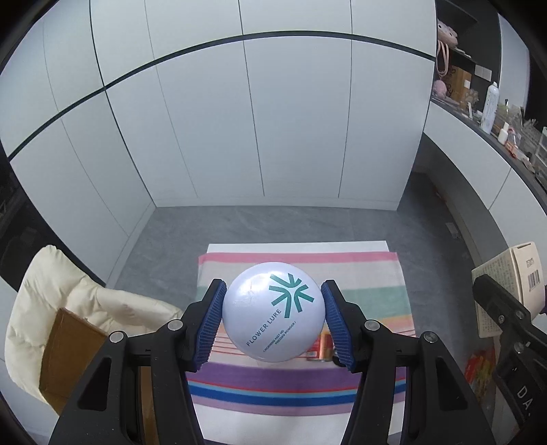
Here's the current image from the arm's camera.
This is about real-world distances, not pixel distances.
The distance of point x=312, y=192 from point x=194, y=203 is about 840 millimetres.
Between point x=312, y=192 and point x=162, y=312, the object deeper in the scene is point x=312, y=192.
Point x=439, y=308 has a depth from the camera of 797 millimetres.
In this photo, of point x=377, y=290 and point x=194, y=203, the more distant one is point x=194, y=203.
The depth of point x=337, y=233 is 1189 millimetres.
